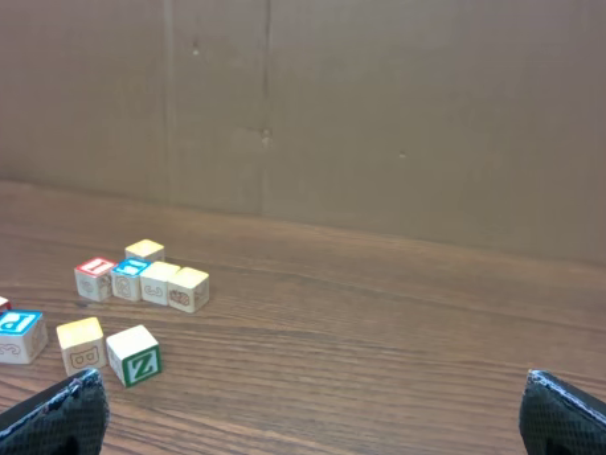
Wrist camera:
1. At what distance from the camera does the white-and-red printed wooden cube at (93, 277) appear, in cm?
41.4 cm.
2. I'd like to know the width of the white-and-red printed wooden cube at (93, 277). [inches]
1.3 in.
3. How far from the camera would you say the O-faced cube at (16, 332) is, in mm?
332 mm.
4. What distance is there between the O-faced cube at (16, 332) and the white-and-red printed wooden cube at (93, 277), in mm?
92 mm.
